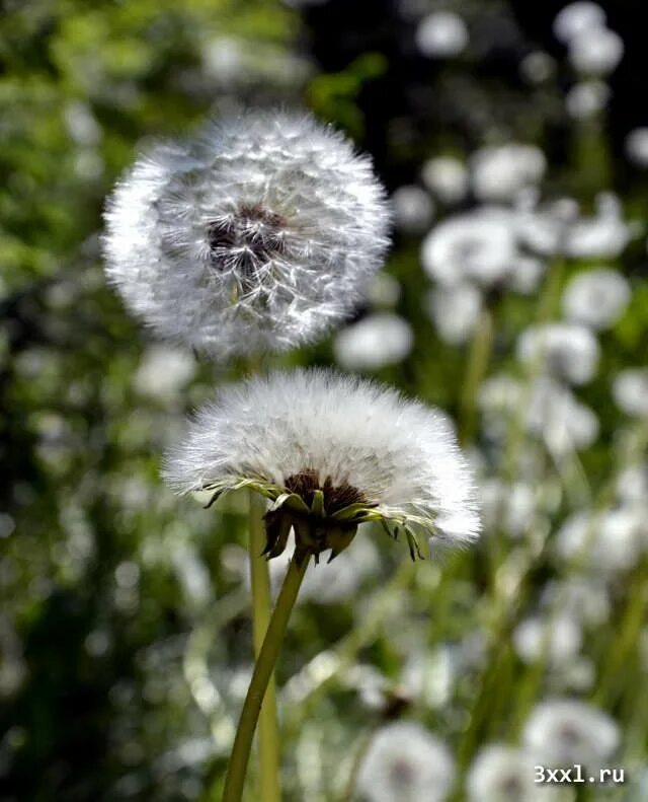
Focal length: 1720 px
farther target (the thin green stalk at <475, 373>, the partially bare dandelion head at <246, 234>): The thin green stalk
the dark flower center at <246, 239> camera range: 253 millimetres
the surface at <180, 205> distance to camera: 261 millimetres
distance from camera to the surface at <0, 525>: 553 millimetres
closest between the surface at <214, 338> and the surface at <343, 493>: The surface at <343, 493>
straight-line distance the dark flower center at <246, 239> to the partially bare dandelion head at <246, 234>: 1 millimetre
